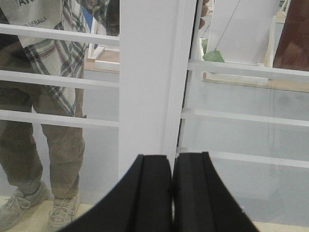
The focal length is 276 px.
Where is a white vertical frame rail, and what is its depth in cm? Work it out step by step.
Location: (148, 63)
Opposite edges: (120, 77), (185, 78)
Span in pixels = √((185 - 120)² + (78 - 77)²) = 65 px
Physical span ≈ 8.0 cm
Distance from the camera = focal length · physical span / span in pixels = 276 · 8.0 / 65 = 34.0 cm
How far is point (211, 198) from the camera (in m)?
0.088
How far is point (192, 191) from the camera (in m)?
0.091
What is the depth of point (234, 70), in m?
0.380
